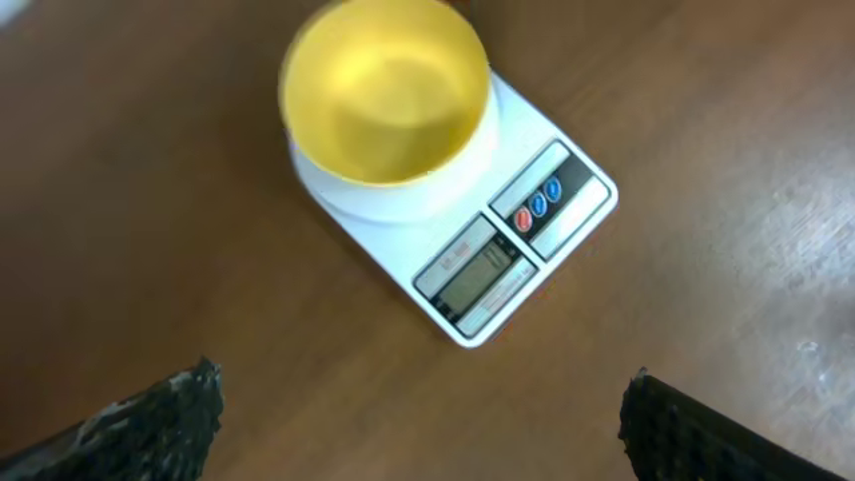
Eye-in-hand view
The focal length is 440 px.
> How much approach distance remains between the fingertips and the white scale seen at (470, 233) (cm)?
19.6 cm.
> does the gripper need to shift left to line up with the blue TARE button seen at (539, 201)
No.
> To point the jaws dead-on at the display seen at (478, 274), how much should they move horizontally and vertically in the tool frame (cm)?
Right by 3.5 cm, then down by 7.7 cm.
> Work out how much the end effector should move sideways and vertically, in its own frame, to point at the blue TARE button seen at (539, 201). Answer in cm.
Right by 7.6 cm, then down by 3.3 cm.
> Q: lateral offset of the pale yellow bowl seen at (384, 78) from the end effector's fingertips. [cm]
Left by 3.0 cm.
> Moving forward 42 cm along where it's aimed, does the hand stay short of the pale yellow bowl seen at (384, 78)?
No.
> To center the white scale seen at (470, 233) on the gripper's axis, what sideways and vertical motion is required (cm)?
Right by 2.9 cm, then down by 5.2 cm.
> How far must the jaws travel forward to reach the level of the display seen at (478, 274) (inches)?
7.2 in.
